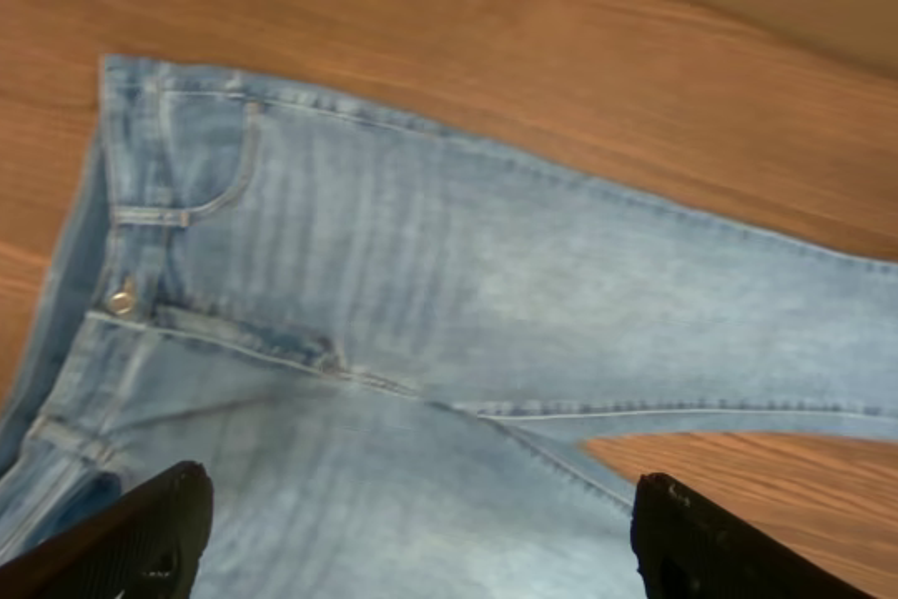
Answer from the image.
- the jeans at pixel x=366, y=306 distance along gripper axis: 308 millimetres
- the jeans side relative to gripper (left/right): left
